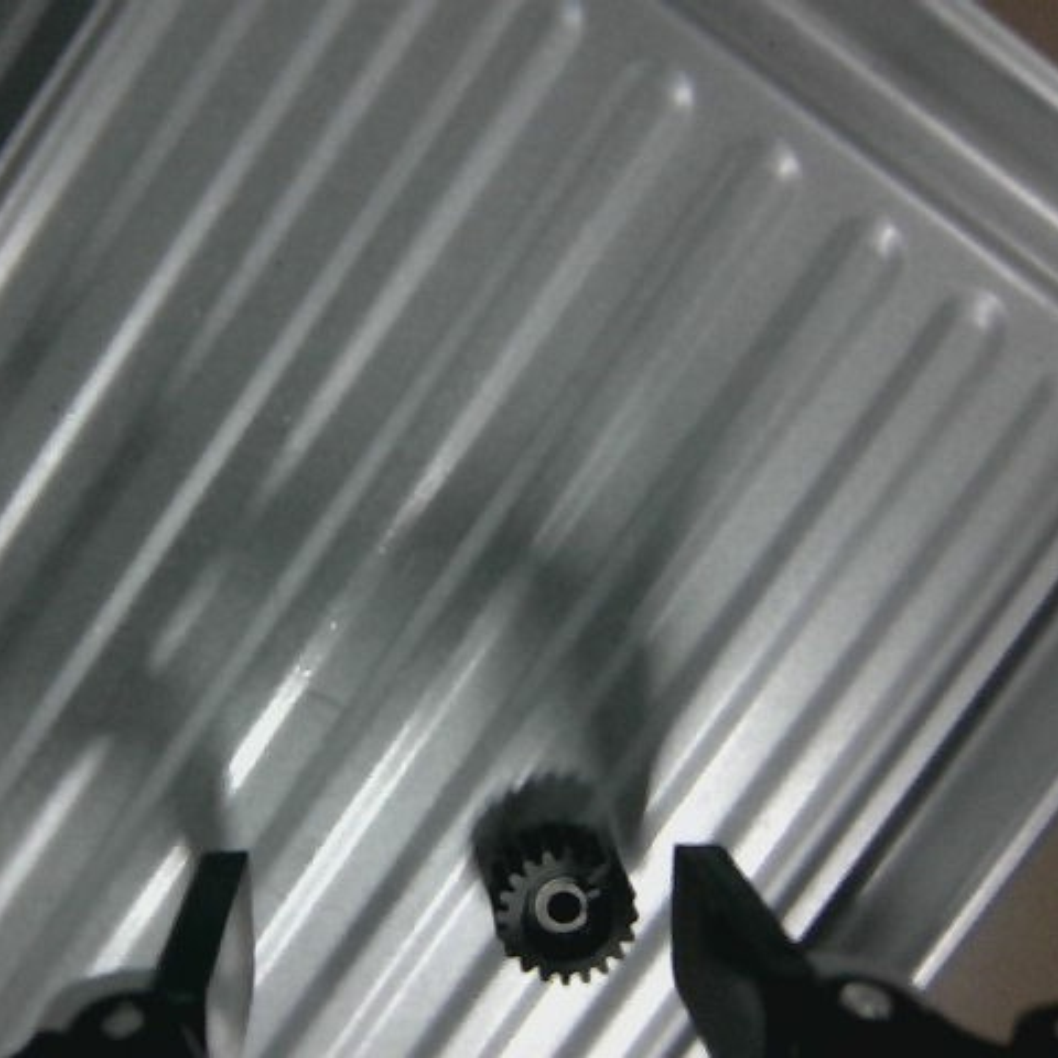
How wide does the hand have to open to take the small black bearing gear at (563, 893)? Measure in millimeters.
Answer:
~21 millimeters.
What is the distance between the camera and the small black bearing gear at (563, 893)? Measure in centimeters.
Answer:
~15.5 centimeters.
